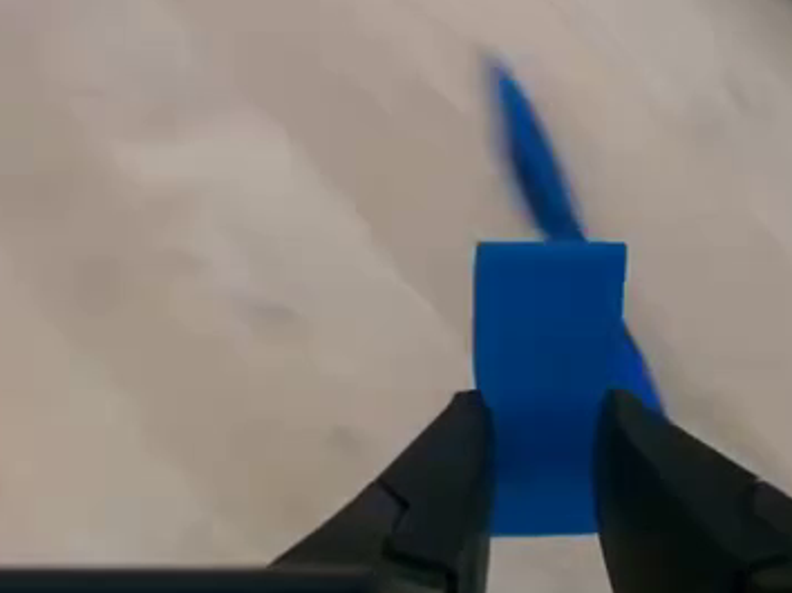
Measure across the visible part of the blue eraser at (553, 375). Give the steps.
Actual size ≈ 4.0 cm
Edges: (553, 242), (553, 533)
Apparent size = 533 - 242 = 291 px
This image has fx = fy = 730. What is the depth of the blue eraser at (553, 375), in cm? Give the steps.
Depth = focal length · actual size / apparent size = 730 · 4.0 / 291 = 10.0 cm
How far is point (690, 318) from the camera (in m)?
0.230
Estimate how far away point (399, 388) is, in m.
0.228
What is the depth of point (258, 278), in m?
0.230
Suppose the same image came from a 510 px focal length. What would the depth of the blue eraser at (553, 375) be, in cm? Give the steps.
Depth = focal length · actual size / apparent size = 510 · 4.0 / 291 = 7.0 cm
